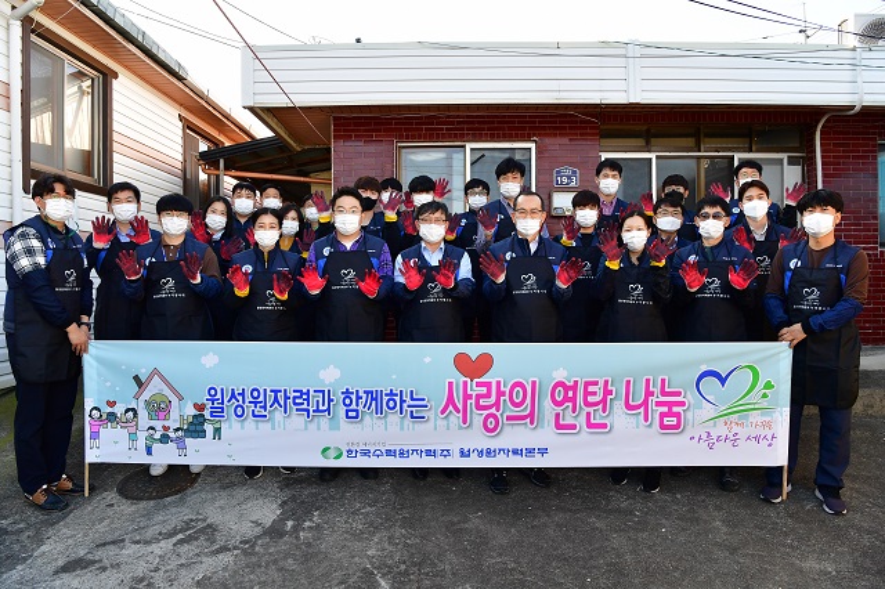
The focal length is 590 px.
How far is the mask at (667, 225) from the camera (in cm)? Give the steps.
Edge pixels: (655, 222), (682, 222)
True size: about 18.0 cm
Size in the image = 682 - 655 = 27 px
Depth = focal length * true size / size in the image = 590 * 18.0 / 27 = 393.3 cm
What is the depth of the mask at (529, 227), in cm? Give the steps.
Edge pixels: (515, 227), (540, 227)
True size: about 14.4 cm
Size in the image = 540 - 515 = 25 px
Depth = focal length * true size / size in the image = 590 * 14.4 / 25 = 339.8 cm
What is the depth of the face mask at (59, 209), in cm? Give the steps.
Edge pixels: (44, 209), (74, 209)
True size: about 16.4 cm
Size in the image = 74 - 44 = 30 px
Depth = focal length * true size / size in the image = 590 * 16.4 / 30 = 322.5 cm
